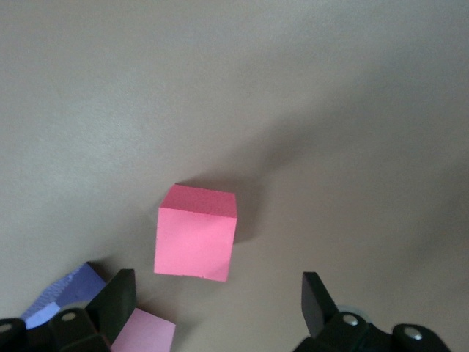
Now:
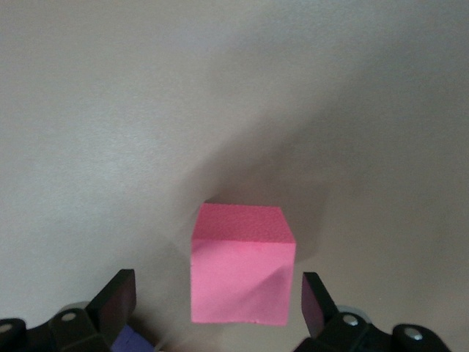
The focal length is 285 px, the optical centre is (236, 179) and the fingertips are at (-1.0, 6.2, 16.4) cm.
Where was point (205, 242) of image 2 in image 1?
[169, 210]
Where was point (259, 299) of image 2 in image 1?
[206, 259]
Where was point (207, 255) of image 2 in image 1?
[170, 221]
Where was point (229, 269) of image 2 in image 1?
[186, 233]
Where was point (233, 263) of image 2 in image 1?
[189, 229]
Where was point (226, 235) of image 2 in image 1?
[186, 207]
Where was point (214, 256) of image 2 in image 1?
[175, 222]
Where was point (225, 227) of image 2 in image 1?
[187, 202]
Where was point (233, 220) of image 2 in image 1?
[195, 198]
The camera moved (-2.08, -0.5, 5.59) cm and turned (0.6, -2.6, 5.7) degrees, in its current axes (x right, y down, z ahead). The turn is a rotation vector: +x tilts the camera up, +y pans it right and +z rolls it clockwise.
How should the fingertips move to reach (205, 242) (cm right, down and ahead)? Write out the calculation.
Same point in image 1: (169, 210)
Lens distortion: small
Corrected for the turn = (169, 210) rotated by (-0.6, 2.6, -5.7) degrees = (186, 219)
Shift in y = 219 - 242 = -23 px
Pixels from centre = 219 - 179 = 40 px
Depth = (focal length * move down - pixels from centre * move ahead) / shift = (285 * (-0.5) - 40 * 5.59) / (-23) = (-142.5 - 223.6) / (-23) = -366.1 / (-23) = 15.9 cm
Right of the camera = (x - centre x) * depth / focal length = (205 - 236) * 15.9 / 285 = -1.7 cm
Down from the camera = (y - centre y) * depth / focal length = (242 - 179) * 15.9 / 285 = 3.5 cm
Offset = (right, down, depth) - fingertips = (-1.7, 3.5, 15.9) - (-1.0, 6.2, 16.4) = (-0.7, -2.7, -0.5) cm
Between the fingers? no
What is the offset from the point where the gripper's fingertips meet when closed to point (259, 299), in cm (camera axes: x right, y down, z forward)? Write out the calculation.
Same point in image 1: (206, 259)
Lens distortion: small
Corrected for the turn = (206, 259) rotated by (-0.6, 2.6, -5.7) degrees = (227, 264)
Shift in y = 264 - 299 = -35 px
Pixels from centre = 264 - 179 = 85 px
Depth = (focal length * move down - pixels from centre * move ahead) / shift = (285 * (-0.5) - 85 * 5.59) / (-35) = (-142.5 - 475.15) / (-35) = -617.65 / (-35) = 17.6 cm
Right of the camera = (x - centre x) * depth / focal length = (259 - 236) * 17.6 / 285 = 1.4 cm
Down from the camera = (y - centre y) * depth / focal length = (299 - 179) * 17.6 / 285 = 7.4 cm
Offset = (right, down, depth) - fingertips = (1.4, 7.4, 17.6) - (-1.0, 6.2, 16.4) = (2.4, 1.2, 1.2) cm
Between the fingers? maybe
